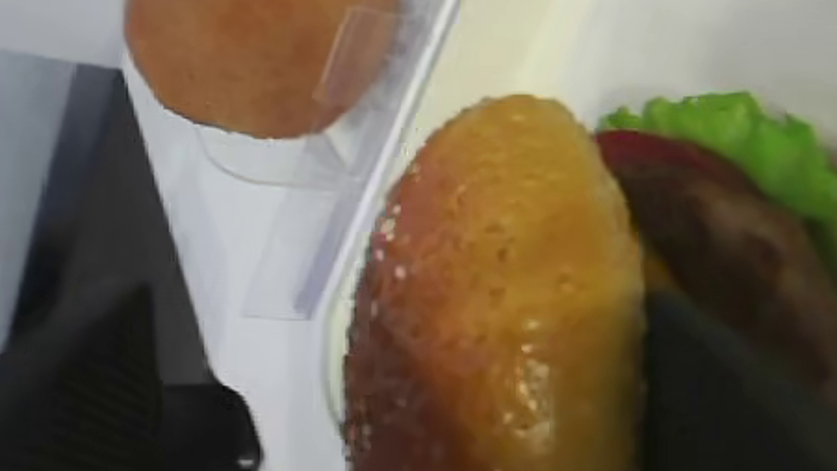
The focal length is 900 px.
Find the depth of the dark patty at (745,266).
0.150 m

Give me the side offset to the dark patty at (745,266), measured from the fingertips.
0.056 m right

